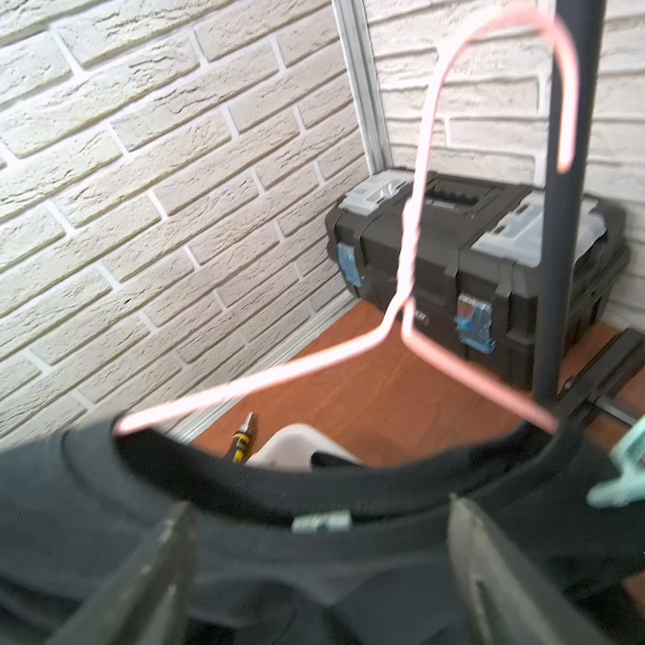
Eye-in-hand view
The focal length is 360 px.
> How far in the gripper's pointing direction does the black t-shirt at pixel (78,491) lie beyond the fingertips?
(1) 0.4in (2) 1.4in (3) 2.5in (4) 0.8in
(2) 1.4in
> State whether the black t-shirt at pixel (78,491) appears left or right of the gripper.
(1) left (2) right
(1) left
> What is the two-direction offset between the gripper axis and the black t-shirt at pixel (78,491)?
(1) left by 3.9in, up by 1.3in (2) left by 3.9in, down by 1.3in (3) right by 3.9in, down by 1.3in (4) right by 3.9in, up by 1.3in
(2) left by 3.9in, down by 1.3in
